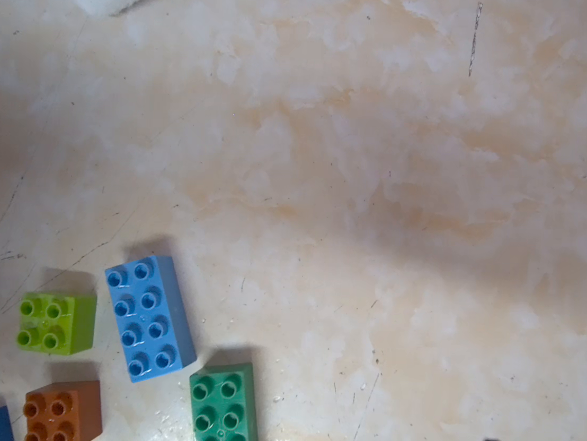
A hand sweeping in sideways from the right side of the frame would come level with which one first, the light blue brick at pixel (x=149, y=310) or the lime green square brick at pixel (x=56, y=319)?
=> the light blue brick
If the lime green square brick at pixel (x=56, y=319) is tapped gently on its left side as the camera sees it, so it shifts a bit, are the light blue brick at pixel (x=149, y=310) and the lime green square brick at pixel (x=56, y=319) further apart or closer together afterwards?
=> closer together
